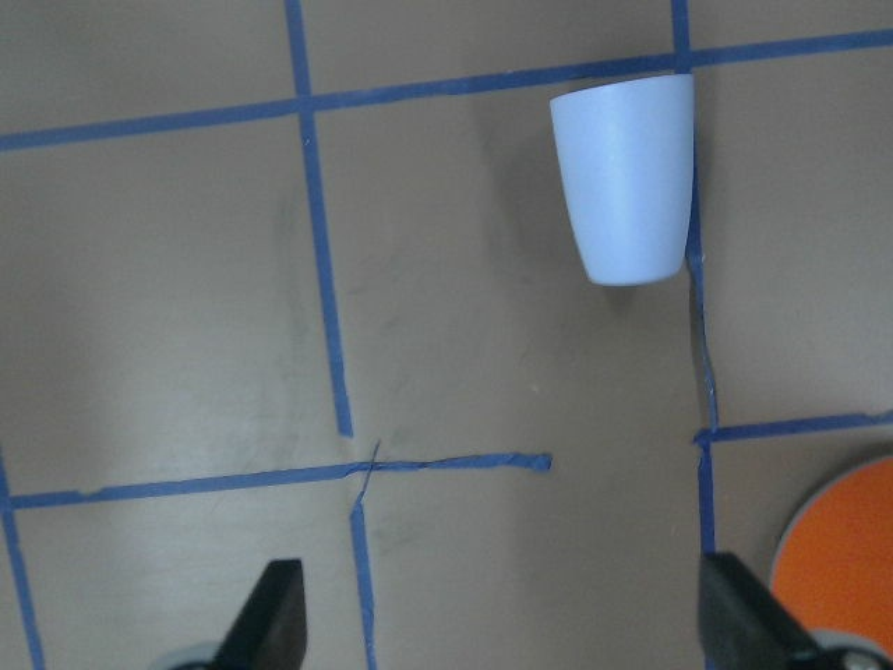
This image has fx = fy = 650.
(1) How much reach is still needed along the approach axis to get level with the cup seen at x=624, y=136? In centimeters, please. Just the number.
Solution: 19.7
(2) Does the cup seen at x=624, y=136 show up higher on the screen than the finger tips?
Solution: yes
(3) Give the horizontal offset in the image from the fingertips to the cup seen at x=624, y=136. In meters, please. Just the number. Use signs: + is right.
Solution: 0.078
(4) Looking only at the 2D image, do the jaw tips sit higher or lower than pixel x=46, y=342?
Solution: lower
